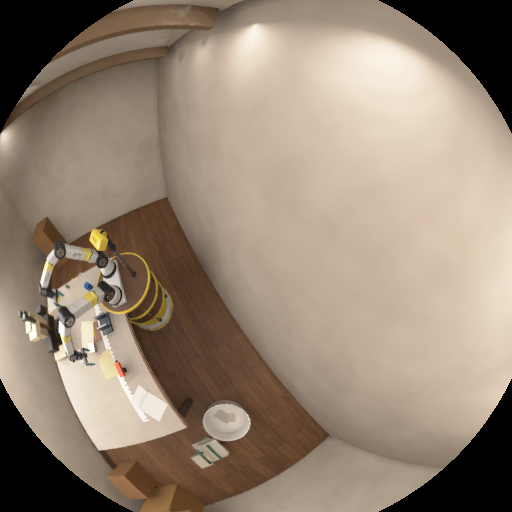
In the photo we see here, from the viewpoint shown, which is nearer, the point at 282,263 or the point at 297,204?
the point at 297,204

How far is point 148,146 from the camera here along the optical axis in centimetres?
193.1

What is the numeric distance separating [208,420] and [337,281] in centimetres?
213.8

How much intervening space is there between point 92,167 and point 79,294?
6.309 ft

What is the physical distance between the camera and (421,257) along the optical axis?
0.250 metres

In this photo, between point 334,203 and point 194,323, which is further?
point 194,323

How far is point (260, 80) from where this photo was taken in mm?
351

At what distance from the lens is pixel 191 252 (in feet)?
8.006

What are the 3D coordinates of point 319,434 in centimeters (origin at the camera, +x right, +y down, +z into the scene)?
(86.6, 243.4, 129.0)

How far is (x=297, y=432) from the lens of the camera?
131.0 centimetres

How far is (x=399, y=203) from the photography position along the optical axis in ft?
0.848

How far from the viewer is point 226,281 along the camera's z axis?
5.206 feet

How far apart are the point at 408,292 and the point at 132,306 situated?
1.579 m

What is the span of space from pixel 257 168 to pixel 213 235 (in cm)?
84.8

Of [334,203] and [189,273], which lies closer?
[334,203]

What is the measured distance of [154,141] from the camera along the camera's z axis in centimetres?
193.1

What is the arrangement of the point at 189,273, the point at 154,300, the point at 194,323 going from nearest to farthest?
the point at 154,300 < the point at 194,323 < the point at 189,273

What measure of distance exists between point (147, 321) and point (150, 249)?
1.296 metres

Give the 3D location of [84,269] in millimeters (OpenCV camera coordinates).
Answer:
(-2834, 223, 1802)

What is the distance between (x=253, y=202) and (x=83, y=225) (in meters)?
3.446

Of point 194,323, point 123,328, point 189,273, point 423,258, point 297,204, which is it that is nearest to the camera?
point 423,258

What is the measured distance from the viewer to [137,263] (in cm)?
125.4

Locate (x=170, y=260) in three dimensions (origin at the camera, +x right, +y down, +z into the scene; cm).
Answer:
(-125.3, 6.6, 229.3)
